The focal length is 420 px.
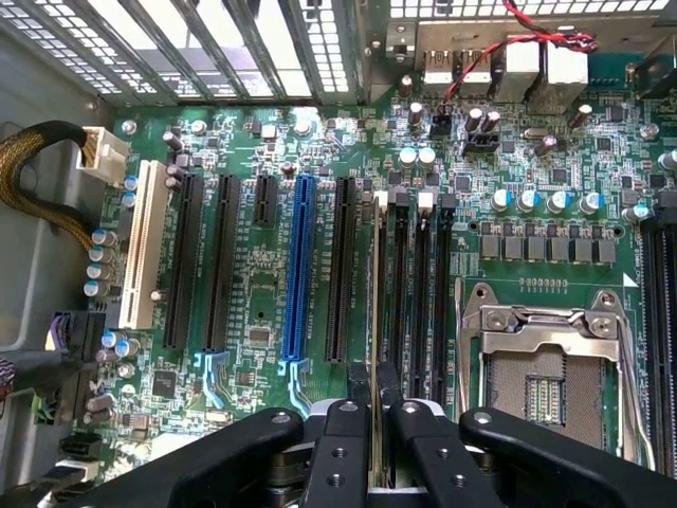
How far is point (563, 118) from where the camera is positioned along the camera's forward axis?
206 millimetres

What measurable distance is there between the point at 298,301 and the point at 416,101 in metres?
0.12

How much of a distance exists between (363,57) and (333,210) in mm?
72

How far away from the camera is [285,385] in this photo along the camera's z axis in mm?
203

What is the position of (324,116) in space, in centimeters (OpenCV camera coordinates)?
(-0.7, -7.5, 22.1)

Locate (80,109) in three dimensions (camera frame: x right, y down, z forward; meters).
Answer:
(-0.138, -0.080, 0.221)

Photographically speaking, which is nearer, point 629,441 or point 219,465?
point 219,465

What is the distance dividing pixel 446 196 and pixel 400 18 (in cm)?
8.2

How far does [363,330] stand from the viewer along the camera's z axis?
0.20 m

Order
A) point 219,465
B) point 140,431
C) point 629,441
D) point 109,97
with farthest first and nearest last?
1. point 109,97
2. point 140,431
3. point 629,441
4. point 219,465

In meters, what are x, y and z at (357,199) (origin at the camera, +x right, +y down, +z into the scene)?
(0.010, -0.030, 0.212)

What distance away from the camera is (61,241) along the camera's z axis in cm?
21.0

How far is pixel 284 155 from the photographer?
0.22 metres

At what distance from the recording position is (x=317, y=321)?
0.675 feet

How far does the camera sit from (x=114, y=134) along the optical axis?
9.25 inches

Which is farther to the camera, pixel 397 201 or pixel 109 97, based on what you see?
pixel 109 97

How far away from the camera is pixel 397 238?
202mm

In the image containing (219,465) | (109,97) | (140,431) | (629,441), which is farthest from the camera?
(109,97)

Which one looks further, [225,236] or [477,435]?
[225,236]

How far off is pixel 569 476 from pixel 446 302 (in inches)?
4.58

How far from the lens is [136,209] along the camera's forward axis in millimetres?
209

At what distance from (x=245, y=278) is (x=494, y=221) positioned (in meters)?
0.13

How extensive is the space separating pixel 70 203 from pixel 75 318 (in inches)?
2.44
